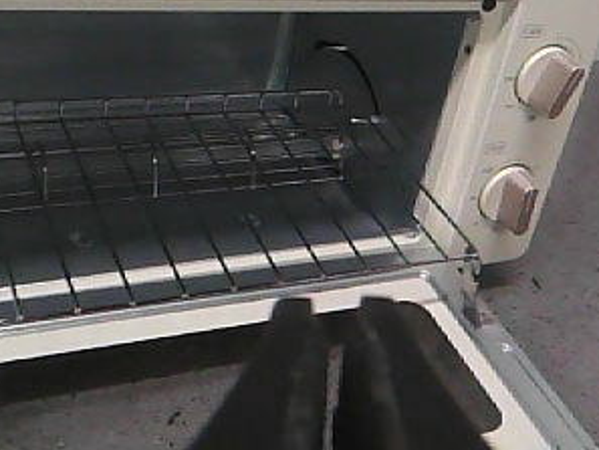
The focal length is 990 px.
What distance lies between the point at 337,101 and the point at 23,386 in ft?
0.875

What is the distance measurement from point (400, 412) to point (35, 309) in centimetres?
39.8

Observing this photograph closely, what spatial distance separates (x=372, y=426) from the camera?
8.7 cm

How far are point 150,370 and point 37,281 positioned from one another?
0.235ft

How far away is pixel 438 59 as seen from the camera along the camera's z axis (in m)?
0.537

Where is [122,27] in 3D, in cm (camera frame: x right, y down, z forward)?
(-10.3, -11.4, 57.1)

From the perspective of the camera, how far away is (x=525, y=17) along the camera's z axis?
475 millimetres

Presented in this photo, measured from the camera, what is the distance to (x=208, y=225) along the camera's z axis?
55.2 centimetres

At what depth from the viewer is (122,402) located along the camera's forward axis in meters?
0.486

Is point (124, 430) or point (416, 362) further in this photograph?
point (124, 430)

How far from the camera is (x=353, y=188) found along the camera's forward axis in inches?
24.25

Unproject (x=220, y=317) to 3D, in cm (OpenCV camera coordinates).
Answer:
(-3.8, 4.4, 49.2)

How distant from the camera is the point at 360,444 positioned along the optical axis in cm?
9.2

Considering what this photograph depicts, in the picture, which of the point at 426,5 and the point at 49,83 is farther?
the point at 49,83

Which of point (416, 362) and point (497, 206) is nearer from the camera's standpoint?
point (416, 362)

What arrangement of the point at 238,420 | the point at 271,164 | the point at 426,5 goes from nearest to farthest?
1. the point at 238,420
2. the point at 426,5
3. the point at 271,164

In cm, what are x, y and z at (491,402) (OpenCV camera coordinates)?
(9.2, 8.4, 49.1)

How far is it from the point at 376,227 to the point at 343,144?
0.081 meters

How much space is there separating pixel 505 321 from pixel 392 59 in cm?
16.7

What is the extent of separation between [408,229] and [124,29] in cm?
20.1

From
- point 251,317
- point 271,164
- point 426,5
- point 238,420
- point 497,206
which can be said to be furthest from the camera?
point 271,164

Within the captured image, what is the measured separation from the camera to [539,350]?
1.884 feet

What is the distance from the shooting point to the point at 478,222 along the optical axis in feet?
1.796
